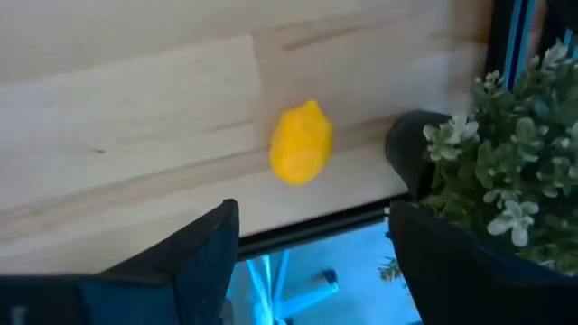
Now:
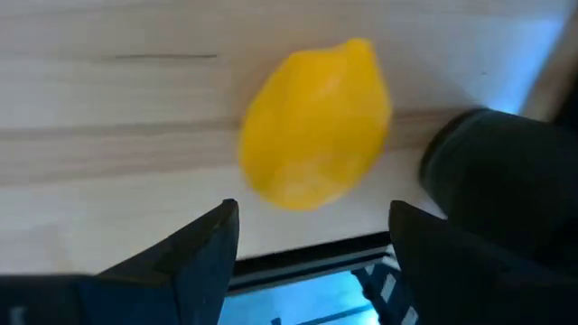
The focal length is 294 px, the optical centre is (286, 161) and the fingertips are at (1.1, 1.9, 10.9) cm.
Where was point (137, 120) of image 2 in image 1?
[223, 153]
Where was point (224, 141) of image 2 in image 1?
[262, 157]
